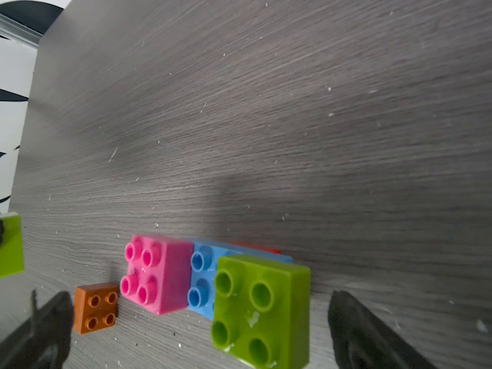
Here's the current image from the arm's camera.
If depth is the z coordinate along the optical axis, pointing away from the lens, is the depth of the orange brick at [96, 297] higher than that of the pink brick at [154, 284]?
yes
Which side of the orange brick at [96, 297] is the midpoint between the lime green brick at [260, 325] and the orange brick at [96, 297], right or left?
right
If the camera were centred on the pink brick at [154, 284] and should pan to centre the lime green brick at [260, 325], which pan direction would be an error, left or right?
left
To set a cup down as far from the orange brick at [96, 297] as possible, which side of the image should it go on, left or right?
right
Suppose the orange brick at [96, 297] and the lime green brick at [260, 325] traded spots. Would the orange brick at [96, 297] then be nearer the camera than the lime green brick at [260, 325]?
yes
